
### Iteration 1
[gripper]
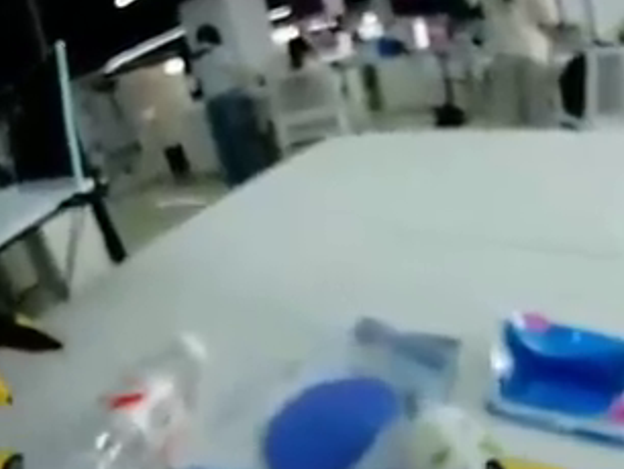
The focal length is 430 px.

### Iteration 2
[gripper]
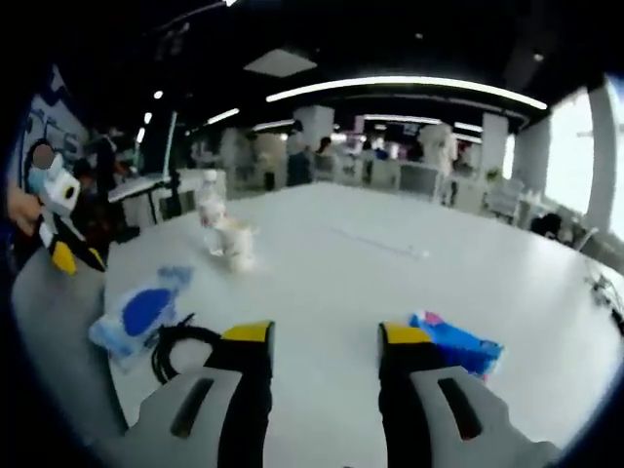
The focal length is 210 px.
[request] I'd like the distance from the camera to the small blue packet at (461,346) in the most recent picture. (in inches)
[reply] 6.6 inches
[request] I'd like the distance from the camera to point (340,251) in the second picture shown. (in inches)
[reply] 17.5 inches
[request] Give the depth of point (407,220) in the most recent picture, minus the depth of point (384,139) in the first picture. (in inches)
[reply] -16.4 inches
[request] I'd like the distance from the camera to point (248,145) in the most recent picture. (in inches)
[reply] 184.4 inches
